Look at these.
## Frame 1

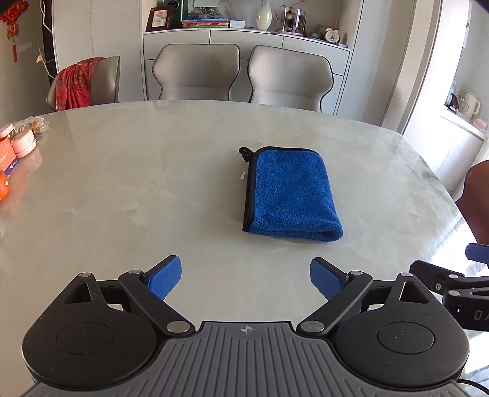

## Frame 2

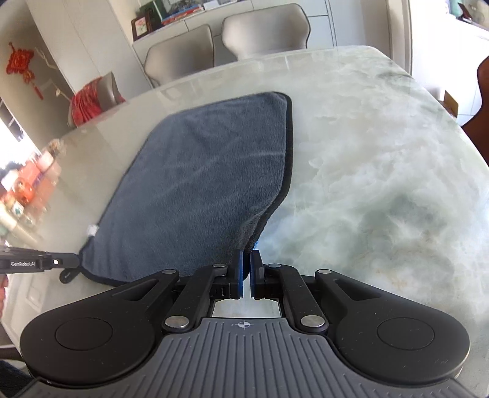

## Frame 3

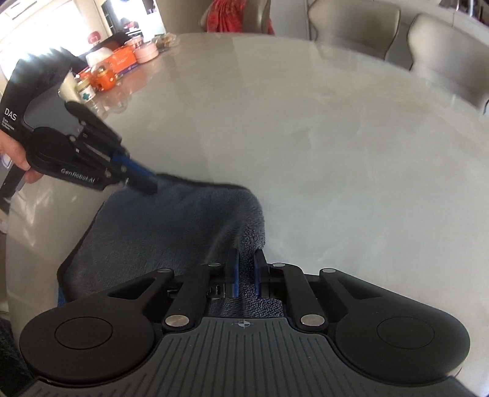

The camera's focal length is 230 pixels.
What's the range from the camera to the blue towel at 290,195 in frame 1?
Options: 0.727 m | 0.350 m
0.350 m
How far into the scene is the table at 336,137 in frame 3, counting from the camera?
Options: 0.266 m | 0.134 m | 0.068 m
0.266 m
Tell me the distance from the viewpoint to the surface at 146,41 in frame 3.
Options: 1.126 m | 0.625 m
0.625 m
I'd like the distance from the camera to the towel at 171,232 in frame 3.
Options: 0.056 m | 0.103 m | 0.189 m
0.189 m
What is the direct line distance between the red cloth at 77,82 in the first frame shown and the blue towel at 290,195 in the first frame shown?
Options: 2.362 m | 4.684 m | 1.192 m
1.192 m
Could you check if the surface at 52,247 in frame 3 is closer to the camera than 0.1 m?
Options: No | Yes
No
